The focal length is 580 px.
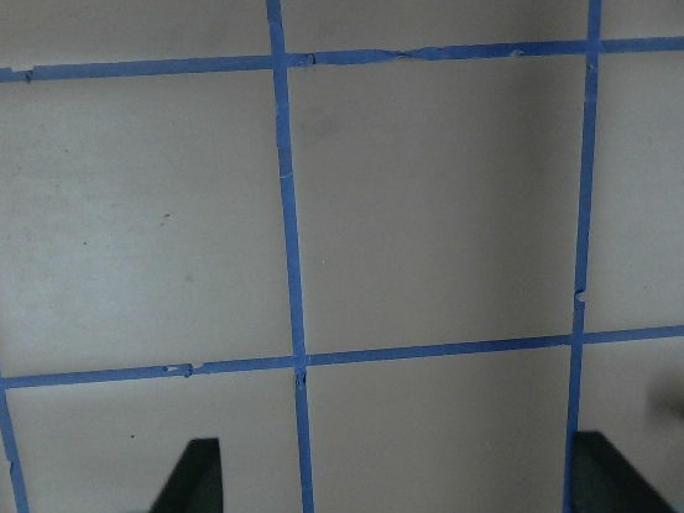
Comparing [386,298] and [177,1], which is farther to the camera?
[386,298]

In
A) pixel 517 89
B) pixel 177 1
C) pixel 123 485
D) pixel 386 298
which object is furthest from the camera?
pixel 123 485

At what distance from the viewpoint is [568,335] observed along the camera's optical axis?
49.3cm

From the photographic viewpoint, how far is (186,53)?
0.41 meters

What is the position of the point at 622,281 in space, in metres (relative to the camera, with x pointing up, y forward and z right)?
(-0.021, 0.483, 0.237)

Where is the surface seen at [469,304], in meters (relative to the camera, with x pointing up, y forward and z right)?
(-0.040, 0.480, 0.106)

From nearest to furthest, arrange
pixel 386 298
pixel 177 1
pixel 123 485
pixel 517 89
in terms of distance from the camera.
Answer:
1. pixel 177 1
2. pixel 517 89
3. pixel 386 298
4. pixel 123 485

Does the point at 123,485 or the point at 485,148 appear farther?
the point at 123,485

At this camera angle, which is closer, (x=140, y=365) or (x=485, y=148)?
(x=485, y=148)

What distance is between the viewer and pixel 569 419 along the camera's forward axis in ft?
1.69

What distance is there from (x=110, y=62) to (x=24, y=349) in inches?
9.38

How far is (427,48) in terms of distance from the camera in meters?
0.42

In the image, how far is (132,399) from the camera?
48.4 centimetres

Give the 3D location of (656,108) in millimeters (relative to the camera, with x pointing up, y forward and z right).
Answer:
(117, 445, 247)

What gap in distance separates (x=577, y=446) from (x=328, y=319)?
34.3 cm

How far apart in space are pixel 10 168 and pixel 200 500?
1.273 ft

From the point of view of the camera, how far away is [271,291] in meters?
0.47

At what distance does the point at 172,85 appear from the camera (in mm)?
420

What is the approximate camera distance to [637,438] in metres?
0.53

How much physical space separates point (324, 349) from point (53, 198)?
24.2cm

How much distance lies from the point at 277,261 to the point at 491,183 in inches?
7.13

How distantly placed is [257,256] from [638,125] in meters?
0.32

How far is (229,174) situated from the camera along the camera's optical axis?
44.0 cm
